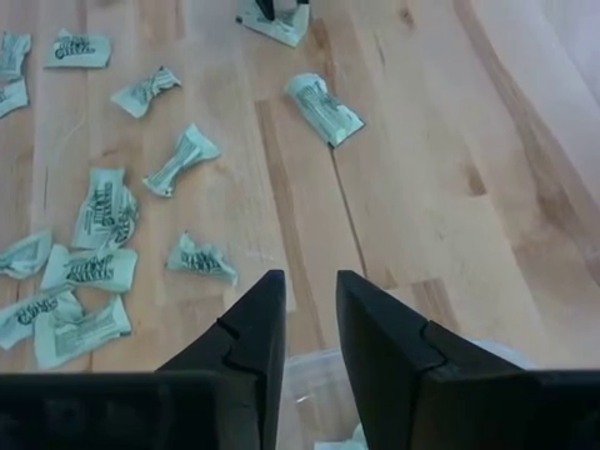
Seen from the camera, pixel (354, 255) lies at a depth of 25.2 centimetres.
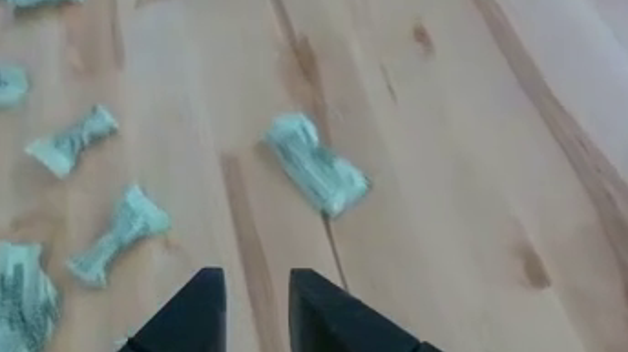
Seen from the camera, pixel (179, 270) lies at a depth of 28.6 centimetres.
